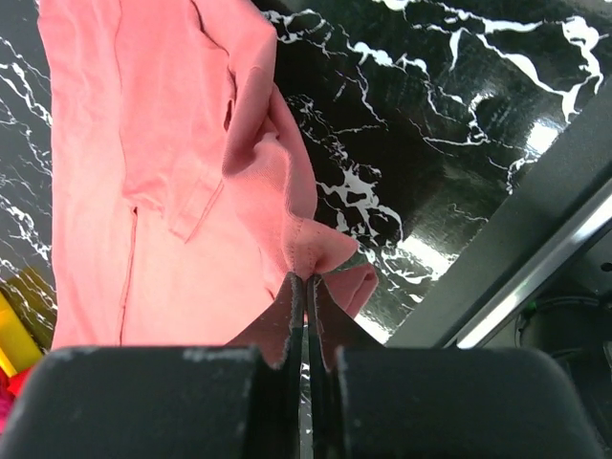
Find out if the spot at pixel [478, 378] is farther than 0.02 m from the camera yes
